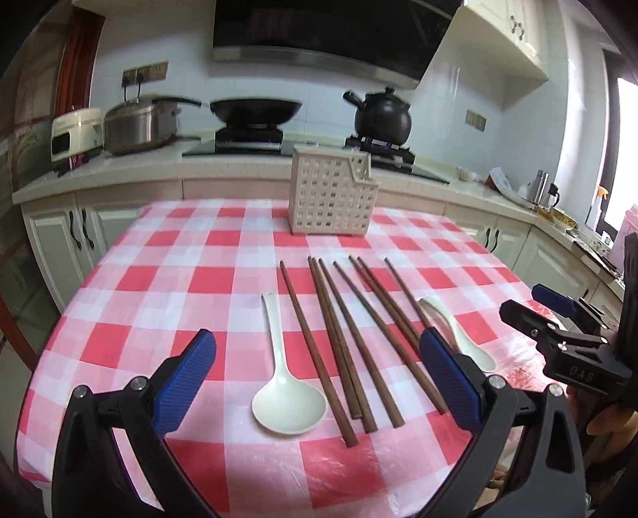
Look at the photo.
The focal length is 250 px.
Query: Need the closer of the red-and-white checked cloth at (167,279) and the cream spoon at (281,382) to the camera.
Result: The cream spoon.
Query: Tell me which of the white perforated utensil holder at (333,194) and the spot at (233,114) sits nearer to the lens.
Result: The white perforated utensil holder at (333,194).
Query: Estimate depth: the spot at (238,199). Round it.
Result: 55 centimeters.
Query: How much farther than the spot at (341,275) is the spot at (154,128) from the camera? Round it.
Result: 26 centimeters.
